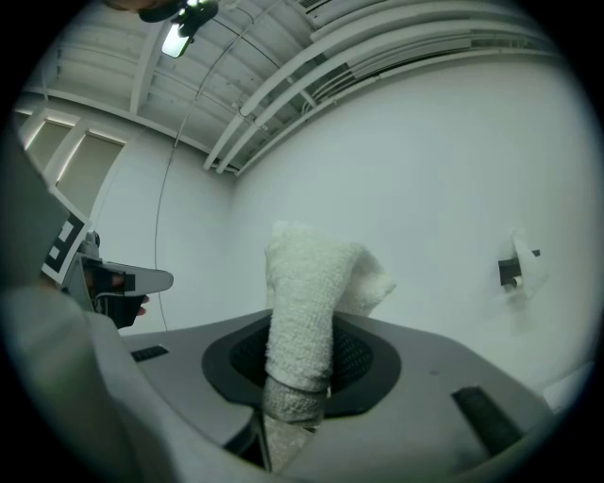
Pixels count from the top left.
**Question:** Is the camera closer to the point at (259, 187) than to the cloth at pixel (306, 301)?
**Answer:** No

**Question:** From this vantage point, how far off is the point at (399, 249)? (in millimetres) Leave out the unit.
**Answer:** 576

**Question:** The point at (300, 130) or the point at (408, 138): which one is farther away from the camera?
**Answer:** point at (300, 130)

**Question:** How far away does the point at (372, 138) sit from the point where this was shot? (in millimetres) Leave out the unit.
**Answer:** 759

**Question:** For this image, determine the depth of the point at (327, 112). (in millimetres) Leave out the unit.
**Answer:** 1076

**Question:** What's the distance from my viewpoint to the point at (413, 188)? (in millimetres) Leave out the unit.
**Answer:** 574

